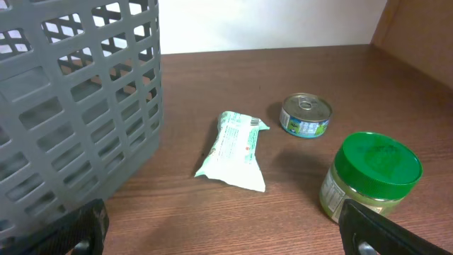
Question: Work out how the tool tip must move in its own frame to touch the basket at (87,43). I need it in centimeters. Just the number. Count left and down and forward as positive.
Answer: [9.6, -5.8, 9.6]

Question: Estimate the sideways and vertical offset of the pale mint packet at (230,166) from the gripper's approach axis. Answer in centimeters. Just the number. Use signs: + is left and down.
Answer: [-0.6, 8.4]

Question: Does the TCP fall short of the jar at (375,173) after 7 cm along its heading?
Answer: Yep

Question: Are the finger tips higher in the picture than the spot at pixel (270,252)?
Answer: Yep

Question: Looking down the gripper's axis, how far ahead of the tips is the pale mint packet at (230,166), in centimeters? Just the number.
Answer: 15.5

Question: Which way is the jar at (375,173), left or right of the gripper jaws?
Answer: right

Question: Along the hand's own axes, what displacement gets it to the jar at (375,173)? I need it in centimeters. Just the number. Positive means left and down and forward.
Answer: [-12.9, 4.6, 9.1]

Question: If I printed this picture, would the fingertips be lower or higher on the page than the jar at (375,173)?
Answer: Lower

